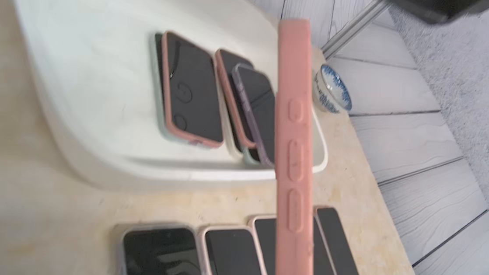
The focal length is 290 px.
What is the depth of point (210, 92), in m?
0.382
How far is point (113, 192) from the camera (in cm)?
26.3
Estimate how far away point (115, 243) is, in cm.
24.5
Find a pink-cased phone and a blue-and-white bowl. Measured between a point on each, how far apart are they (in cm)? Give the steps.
Pink-cased phone: at (295, 213), depth ≈ 7.8 cm
Blue-and-white bowl: at (330, 93), depth ≈ 66.5 cm
Gap in the image plane ≈ 21.2 cm
Depth gap = 66.5 − 7.8 = 58.7 cm
Distance = √(gap in the image plane² + depth gap²) = √(21.2² + 58.7²) = 62.4 cm
